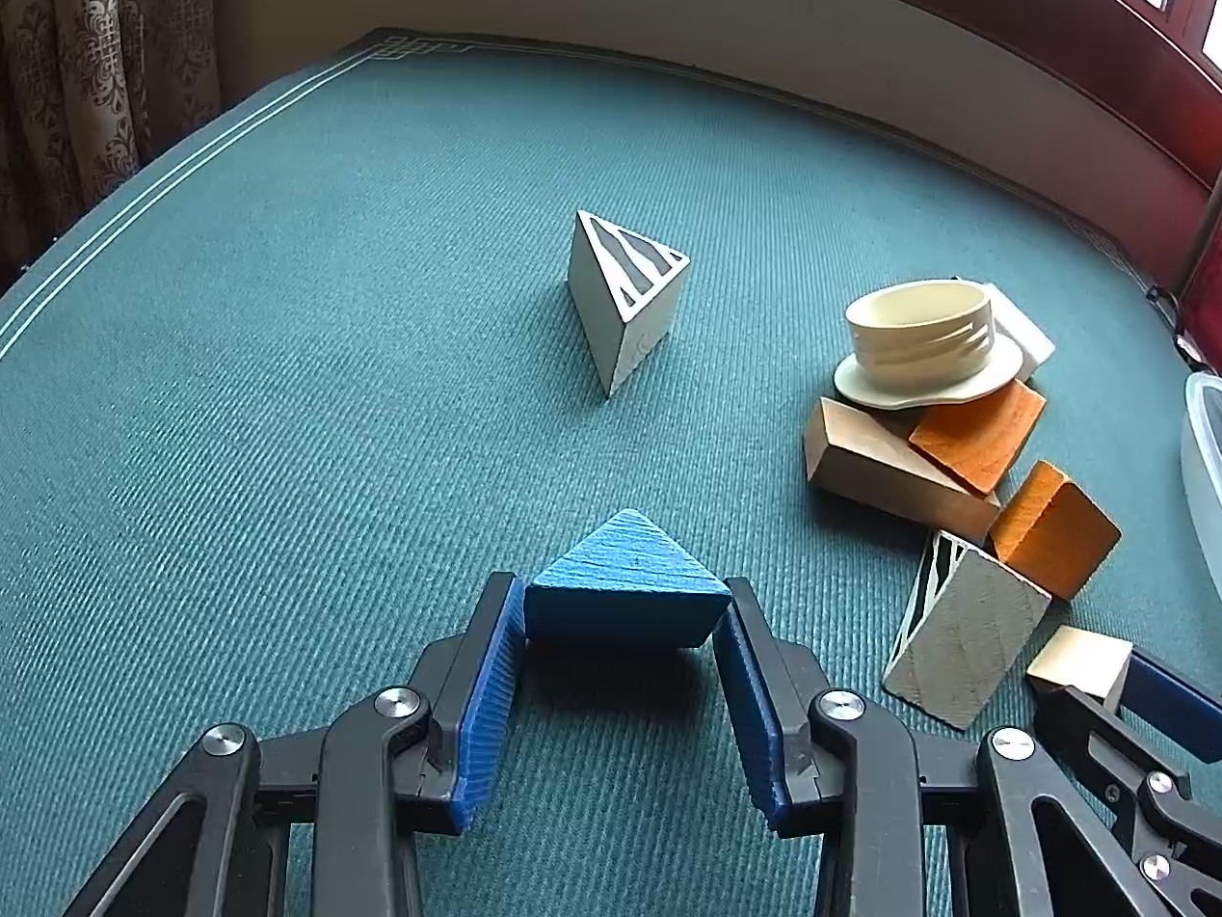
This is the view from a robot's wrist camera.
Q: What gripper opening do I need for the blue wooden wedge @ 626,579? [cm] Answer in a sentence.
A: The span of the blue wooden wedge @ 626,579 from edge to edge is 3.3 centimetres.
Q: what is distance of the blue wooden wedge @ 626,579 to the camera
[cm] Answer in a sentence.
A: Seen from the camera, the blue wooden wedge @ 626,579 lies at a depth of 10.5 centimetres.
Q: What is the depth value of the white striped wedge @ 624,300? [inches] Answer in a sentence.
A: The estimated depth of the white striped wedge @ 624,300 from the camera is 6.1 inches.
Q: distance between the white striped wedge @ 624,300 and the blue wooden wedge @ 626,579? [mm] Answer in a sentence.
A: The segment joining the white striped wedge @ 624,300 and the blue wooden wedge @ 626,579 has a length of 80 millimetres.
